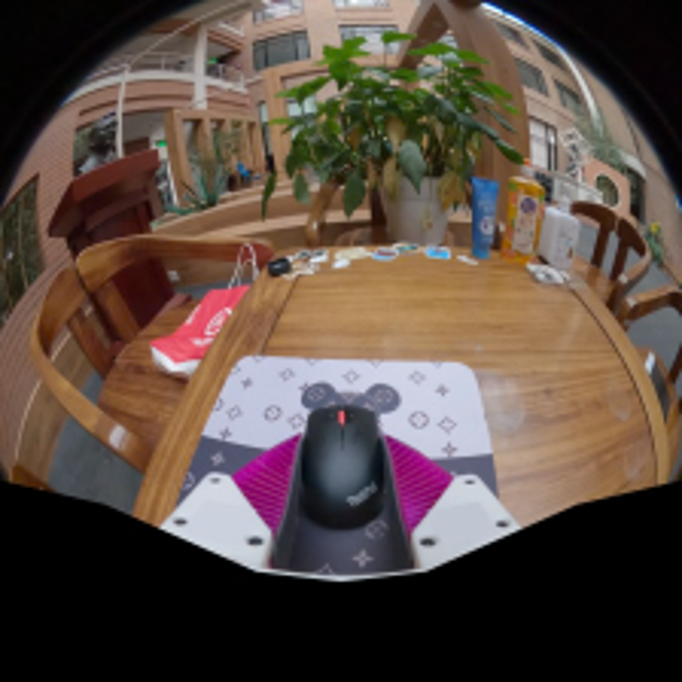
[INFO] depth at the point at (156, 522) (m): 0.141
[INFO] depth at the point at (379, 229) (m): 1.172
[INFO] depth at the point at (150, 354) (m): 0.613
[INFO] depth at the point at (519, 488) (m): 0.148
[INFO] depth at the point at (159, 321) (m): 0.747
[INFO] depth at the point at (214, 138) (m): 3.976
